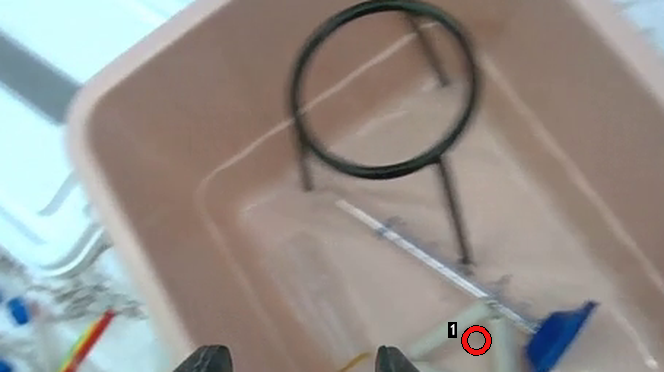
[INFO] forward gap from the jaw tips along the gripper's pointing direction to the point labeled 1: 12 centimetres
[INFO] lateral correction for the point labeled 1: right
